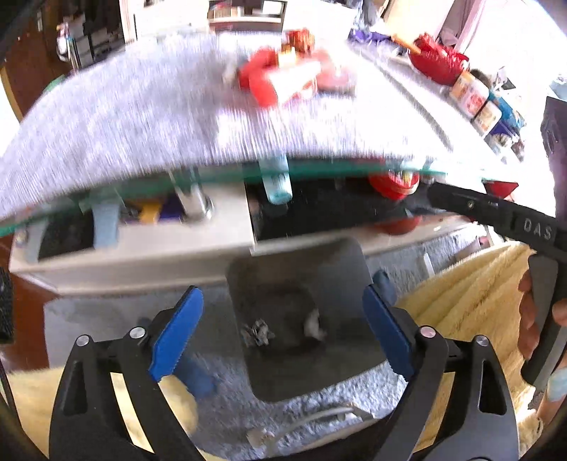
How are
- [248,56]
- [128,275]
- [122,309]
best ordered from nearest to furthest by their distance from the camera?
[248,56]
[128,275]
[122,309]

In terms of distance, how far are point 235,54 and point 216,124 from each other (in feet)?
0.629

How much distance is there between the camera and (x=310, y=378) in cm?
21.8

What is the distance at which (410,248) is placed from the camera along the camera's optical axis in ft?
1.945

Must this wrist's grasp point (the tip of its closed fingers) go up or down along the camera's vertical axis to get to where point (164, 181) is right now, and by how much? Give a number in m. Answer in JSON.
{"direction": "up", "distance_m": 0.067}

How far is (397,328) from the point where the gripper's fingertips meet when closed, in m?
0.074

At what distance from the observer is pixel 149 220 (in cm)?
27.1

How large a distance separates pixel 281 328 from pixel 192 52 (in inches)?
16.74

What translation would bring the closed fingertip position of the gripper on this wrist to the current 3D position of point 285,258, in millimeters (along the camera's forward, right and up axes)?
(152, 1, -4)

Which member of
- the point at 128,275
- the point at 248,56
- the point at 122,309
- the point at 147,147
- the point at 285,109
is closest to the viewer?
the point at 147,147

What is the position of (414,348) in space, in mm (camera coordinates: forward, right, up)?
(62, 49, -45)

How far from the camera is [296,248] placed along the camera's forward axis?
0.956 feet

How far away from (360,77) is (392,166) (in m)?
0.198

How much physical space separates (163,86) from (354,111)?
0.217 meters

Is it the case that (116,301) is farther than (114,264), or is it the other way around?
(116,301)

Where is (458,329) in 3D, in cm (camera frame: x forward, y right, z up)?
(21.1, 24.6, -14.3)

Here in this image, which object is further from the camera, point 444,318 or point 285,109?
point 444,318

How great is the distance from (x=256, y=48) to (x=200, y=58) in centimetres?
9.8

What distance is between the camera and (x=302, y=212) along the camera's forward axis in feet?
1.110

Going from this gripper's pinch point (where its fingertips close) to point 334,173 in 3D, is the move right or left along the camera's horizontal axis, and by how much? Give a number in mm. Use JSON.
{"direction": "right", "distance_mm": 40}

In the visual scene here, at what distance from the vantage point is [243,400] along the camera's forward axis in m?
0.355

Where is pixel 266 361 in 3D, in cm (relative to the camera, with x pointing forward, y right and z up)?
(22.2, -2.1, -15.7)

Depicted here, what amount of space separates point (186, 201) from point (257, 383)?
0.239 m

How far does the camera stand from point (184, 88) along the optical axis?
7.19 inches

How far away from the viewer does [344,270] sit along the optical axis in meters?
0.288

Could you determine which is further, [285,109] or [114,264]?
[114,264]

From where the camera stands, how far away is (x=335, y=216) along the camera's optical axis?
345 mm
